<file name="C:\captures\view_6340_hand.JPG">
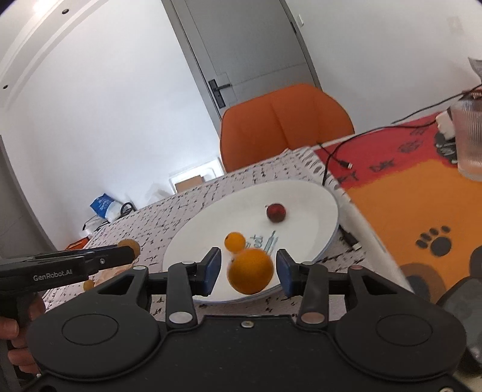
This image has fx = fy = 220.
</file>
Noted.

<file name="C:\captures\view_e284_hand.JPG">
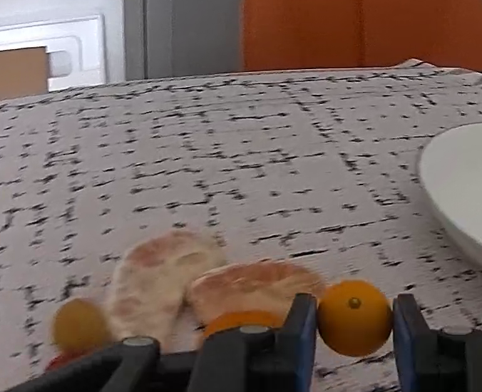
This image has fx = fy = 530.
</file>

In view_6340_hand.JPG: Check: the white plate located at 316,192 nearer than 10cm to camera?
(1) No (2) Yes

(1) No

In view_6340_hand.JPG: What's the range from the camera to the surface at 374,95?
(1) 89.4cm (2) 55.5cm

(1) 89.4cm

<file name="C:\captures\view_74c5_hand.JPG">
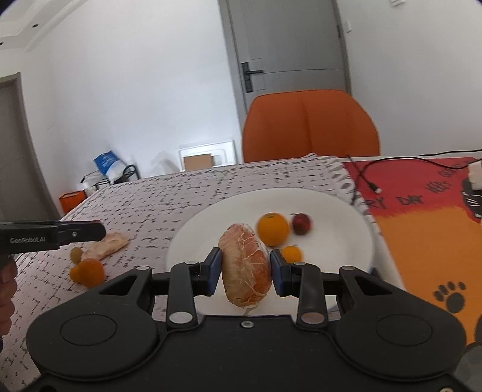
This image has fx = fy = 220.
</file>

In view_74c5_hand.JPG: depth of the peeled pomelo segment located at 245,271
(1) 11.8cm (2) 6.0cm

(1) 11.8cm

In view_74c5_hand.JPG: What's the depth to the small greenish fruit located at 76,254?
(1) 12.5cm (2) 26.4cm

(2) 26.4cm

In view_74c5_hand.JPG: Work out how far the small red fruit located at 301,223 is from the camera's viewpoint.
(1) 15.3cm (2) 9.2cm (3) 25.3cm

(3) 25.3cm

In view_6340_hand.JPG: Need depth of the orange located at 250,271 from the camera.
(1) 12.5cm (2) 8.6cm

(1) 12.5cm

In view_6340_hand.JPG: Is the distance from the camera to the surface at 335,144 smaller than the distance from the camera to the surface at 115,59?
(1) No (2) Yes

(2) Yes

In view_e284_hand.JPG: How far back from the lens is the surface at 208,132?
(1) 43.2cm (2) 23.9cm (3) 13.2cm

(1) 43.2cm

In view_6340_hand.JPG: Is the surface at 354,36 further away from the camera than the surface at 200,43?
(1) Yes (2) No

(2) No

